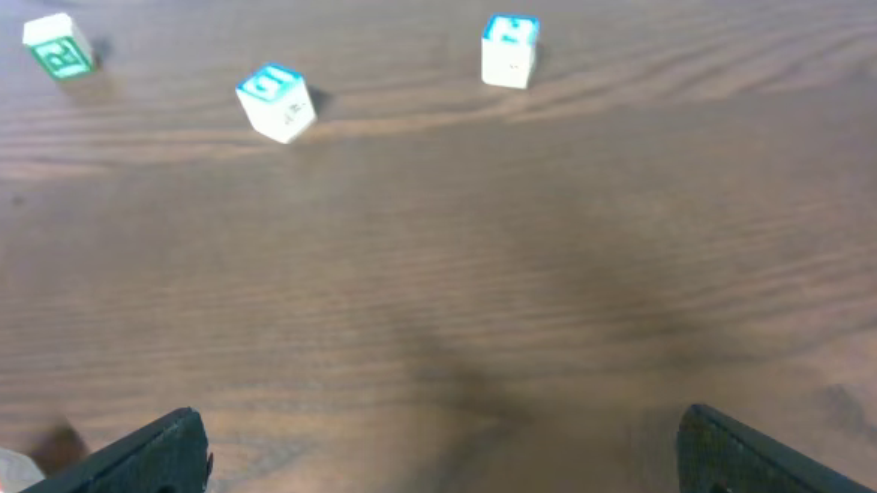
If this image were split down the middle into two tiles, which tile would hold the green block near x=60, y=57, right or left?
Left.
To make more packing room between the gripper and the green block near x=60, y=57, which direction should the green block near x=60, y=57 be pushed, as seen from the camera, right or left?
Left.
